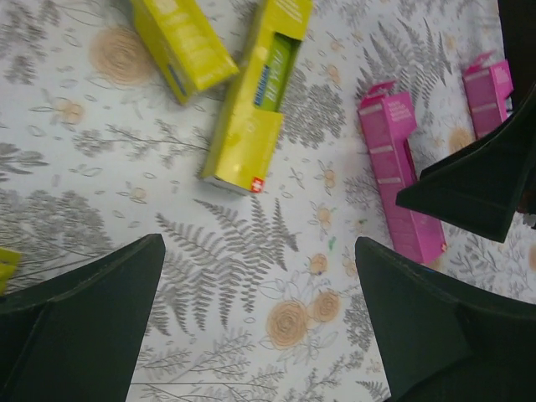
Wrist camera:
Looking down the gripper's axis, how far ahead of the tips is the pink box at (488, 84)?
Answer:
0.256 meters or so.
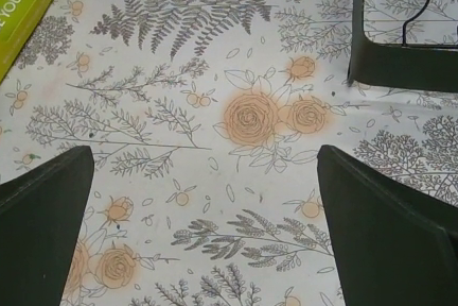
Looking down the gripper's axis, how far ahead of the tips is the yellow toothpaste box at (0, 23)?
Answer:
0.201 meters or so.
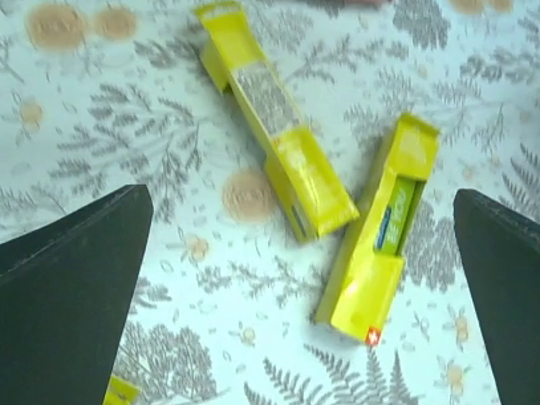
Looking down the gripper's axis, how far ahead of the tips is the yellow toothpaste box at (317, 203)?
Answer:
0.105 meters or so.
